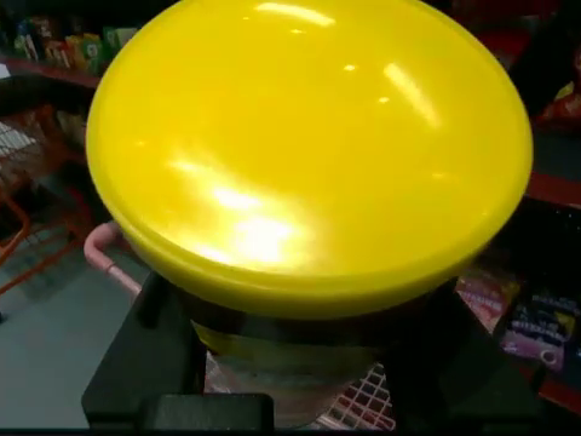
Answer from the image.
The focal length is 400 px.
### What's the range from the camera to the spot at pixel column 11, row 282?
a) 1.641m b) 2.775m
a)

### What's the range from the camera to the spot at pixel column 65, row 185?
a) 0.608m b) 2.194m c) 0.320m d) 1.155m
b)

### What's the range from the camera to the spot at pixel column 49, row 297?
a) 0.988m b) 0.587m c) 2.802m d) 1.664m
d)

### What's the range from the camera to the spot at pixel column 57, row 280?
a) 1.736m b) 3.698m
a)

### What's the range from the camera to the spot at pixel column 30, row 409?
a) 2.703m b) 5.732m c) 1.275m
c)

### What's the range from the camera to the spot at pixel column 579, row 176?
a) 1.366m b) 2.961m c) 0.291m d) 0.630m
d)

